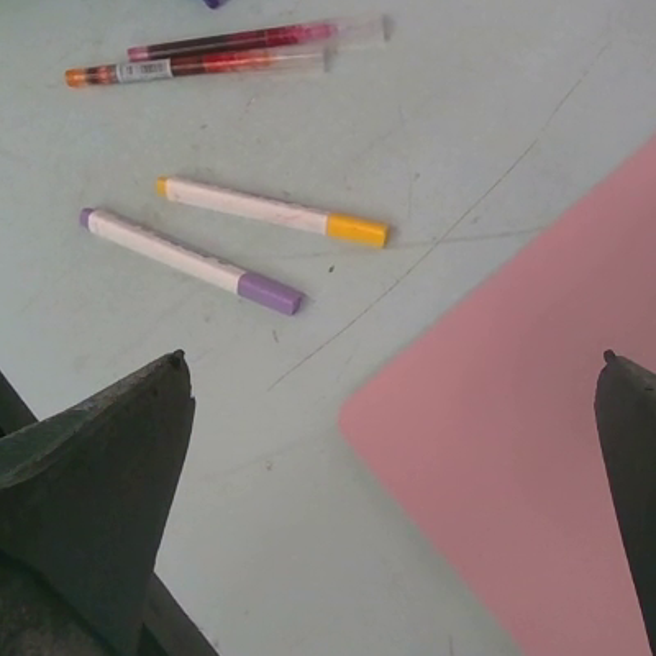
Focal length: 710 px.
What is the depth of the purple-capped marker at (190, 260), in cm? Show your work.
True size ≈ 12.3 cm
Endpoints: (81, 215), (299, 306)
Size in pixels = √((299 − 81)² + (306 − 215)²) = 236 px
Distance from the camera = focal length × true size ÷ size in pixels = 710 × 12.3 ÷ 236 = 37.0 cm
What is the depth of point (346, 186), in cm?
37.4
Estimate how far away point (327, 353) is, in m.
0.352
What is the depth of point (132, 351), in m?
0.354
